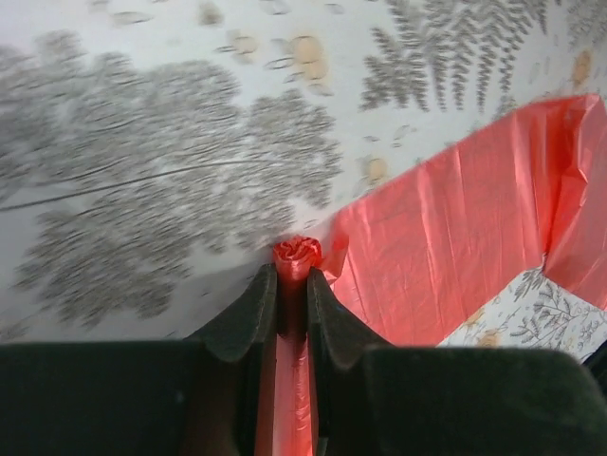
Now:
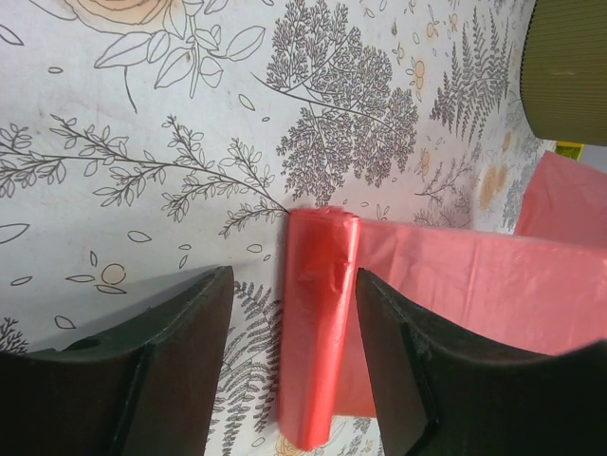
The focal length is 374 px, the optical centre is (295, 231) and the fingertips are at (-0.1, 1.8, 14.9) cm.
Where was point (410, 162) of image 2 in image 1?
[339, 188]
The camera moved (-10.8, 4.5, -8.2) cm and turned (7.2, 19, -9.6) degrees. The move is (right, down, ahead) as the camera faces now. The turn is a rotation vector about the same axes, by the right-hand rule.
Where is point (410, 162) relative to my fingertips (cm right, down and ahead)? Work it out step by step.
Match in image 1: (339, 188)
Lens distortion: small
Corrected for the turn = (339, 188) rotated by (-7.2, -19, 9.6) degrees = (217, 233)
Parallax in x = 217 - 410 = -193 px
Pixels from centre = 217 - 295 = -78 px
Depth = (focal length × move right - pixels from centre × move ahead) / parallax = (374 × (-10.8) - (-78) × (-8.2)) / (-193) = (-4039.2 - 639.6) / (-193) = -4678.8 / (-193) = 24.2 cm
Right of the camera = (x - centre x) × depth / focal length = (410 - 295) × 24.2 / 374 = 7.4 cm
Down from the camera = (y - centre y) × depth / focal length = (162 - 231) × 24.2 / 374 = -4.5 cm
From the fingertips = (right, down, depth) - fingertips = (7.4, -4.5, 24.2) - (-0.1, 1.8, 14.9) = (7.5, -6.3, 9.3) cm
Between the fingers? no
